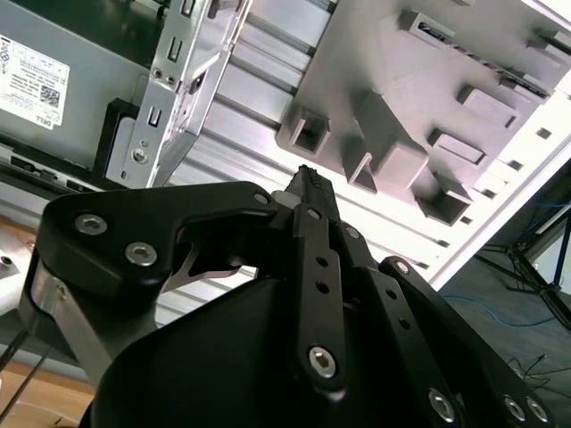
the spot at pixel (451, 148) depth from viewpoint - 35.4 centimetres
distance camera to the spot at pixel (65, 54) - 18.9 centimetres
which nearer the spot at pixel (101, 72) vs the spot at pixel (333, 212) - the spot at pixel (333, 212)
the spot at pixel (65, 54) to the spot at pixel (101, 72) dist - 2.0 centimetres
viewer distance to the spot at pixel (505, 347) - 179.2 centimetres
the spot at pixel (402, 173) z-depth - 22.9 centimetres
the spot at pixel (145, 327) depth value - 7.5 centimetres
